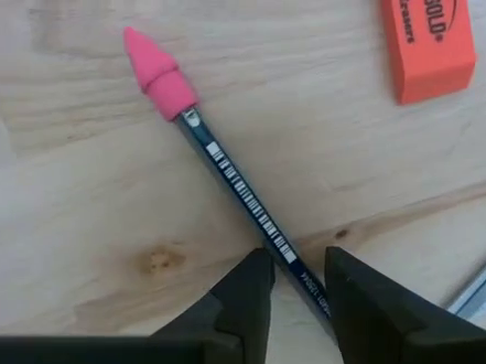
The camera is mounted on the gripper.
Which way should the pink eraser cap at (168, 89) be pushed to move it toward the nearest side edge of the photo, right or left? left
If the box drawn around the pink eraser cap at (168, 89) is expanded until it covers the orange rectangular eraser too, which vertical edge of the box stays where it was, the right or left one? left
